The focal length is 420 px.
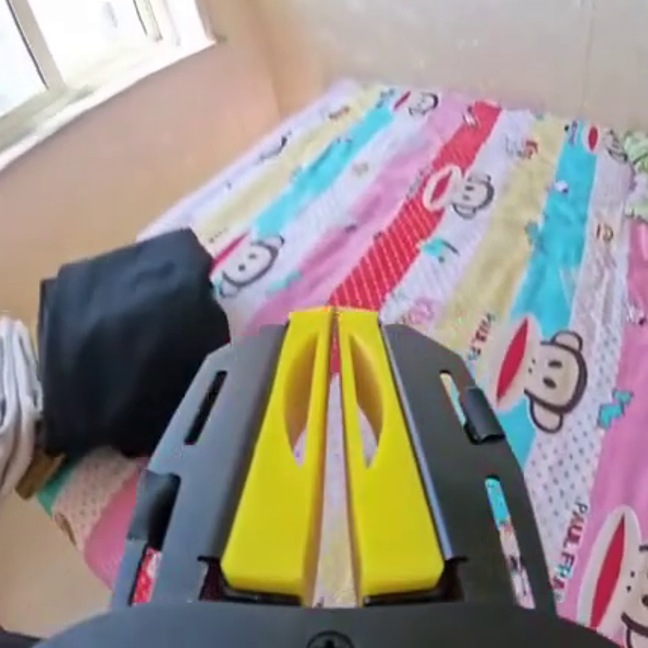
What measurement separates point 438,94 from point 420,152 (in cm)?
43.0

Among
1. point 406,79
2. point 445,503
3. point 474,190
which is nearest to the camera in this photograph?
point 445,503

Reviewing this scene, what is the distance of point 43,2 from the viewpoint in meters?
1.07

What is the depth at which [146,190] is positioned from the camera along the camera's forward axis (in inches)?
56.33

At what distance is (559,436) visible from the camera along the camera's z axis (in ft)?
1.90

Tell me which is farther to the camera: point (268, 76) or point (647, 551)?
point (268, 76)

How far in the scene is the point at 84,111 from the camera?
114.5 cm

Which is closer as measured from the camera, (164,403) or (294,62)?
(164,403)

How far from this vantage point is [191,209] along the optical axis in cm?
108.2

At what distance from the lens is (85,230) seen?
129.7cm

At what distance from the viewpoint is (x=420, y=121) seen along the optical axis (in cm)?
125.1

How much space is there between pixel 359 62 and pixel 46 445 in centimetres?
161.7

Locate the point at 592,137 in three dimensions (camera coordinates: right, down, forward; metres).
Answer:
(0.837, -0.584, 1.081)

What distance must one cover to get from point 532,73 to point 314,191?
0.85 metres

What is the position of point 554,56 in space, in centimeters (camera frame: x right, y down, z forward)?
(72.6, -84.2, 105.3)

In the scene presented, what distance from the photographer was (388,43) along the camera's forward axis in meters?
1.34

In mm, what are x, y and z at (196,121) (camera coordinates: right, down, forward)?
(-504, -793, 1504)

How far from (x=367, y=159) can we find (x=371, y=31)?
654 mm

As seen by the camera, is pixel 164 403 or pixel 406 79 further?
pixel 406 79

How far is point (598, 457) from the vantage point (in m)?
0.54

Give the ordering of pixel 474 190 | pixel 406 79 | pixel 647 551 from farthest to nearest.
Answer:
pixel 406 79, pixel 474 190, pixel 647 551

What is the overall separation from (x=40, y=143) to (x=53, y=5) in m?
0.64

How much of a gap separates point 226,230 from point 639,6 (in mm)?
1350
